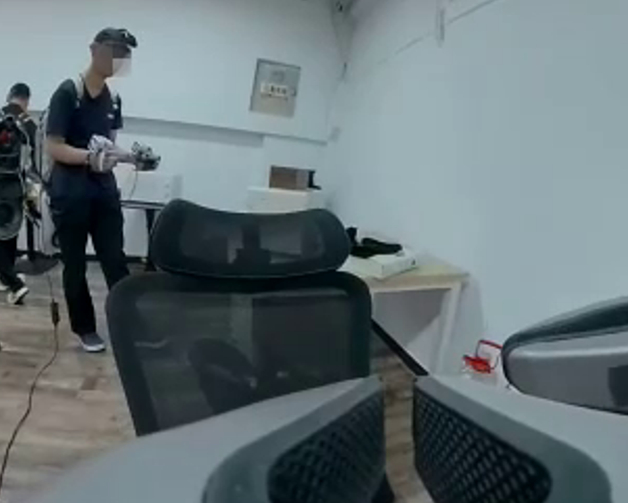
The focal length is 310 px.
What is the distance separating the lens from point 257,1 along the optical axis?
270.1 cm

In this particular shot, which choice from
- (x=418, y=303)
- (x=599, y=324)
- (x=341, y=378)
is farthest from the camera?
(x=418, y=303)

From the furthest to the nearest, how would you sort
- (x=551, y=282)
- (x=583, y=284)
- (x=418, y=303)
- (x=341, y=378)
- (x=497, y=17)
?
(x=418, y=303) → (x=497, y=17) → (x=551, y=282) → (x=583, y=284) → (x=341, y=378)

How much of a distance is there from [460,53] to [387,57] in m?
0.89

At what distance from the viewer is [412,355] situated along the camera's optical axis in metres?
1.79

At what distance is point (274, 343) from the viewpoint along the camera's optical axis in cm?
62.4

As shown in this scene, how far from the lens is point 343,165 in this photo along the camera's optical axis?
2845mm

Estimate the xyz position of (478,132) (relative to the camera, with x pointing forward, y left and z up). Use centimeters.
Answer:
(128.6, -76.6, 57.0)

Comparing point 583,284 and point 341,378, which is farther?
point 583,284

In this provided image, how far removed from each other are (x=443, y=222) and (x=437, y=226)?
0.06 m

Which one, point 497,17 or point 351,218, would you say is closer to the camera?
point 497,17

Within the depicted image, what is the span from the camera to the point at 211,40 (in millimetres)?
2728

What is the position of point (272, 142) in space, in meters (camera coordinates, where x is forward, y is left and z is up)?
(3.170, 0.452, 1.103)

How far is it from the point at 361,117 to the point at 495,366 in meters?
2.19

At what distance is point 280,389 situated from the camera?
0.59 meters

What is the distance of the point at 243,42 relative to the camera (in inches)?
110.30

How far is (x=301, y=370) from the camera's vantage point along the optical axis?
619 millimetres

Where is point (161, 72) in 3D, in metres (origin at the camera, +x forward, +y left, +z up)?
(2.711, 1.519, 1.651)

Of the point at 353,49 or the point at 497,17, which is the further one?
the point at 353,49

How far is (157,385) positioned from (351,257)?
0.82 meters

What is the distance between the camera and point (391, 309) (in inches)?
80.10

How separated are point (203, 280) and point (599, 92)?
1325 mm

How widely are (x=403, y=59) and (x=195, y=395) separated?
226.5 cm
